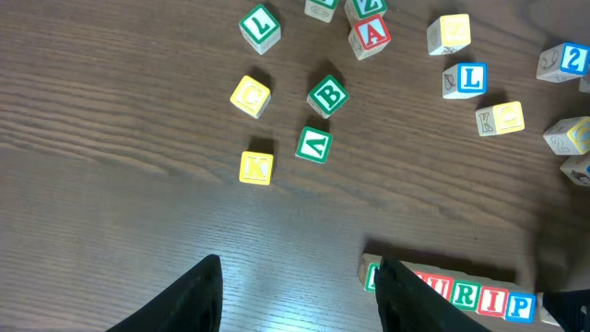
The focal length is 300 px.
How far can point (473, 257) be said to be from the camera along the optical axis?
33.7 cm

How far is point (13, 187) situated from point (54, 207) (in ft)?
0.154

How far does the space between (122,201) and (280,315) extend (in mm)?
213

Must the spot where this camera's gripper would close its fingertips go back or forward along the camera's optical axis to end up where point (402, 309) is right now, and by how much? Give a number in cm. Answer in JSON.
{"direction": "back", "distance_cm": 2.1}

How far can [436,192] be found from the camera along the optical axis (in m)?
0.333

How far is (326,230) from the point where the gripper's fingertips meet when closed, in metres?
0.239

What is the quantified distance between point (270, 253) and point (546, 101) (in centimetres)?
35.2

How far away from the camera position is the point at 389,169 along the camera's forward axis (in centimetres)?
33.0

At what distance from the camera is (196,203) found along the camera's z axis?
0.323 meters

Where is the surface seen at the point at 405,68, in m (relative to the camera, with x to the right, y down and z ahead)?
(0.118, -0.107, 0.327)

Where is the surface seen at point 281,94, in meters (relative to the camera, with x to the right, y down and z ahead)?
(-0.017, -0.077, 0.323)

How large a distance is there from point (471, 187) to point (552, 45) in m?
0.183

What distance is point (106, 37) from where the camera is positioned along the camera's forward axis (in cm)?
31.4

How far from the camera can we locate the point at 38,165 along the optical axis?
0.316m

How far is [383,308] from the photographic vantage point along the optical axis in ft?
0.296

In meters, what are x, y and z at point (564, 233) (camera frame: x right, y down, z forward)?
(0.307, 0.078, 0.340)

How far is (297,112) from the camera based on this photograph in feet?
1.063

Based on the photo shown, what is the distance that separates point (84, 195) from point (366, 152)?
1.009 feet

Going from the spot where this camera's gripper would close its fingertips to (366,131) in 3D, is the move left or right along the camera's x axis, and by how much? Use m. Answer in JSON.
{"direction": "right", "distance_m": 0.077}

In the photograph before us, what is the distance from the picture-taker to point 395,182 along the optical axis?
1.084 feet

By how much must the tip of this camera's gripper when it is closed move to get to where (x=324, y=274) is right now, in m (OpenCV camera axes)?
(0.031, 0.086, 0.236)

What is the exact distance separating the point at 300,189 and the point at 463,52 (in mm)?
236
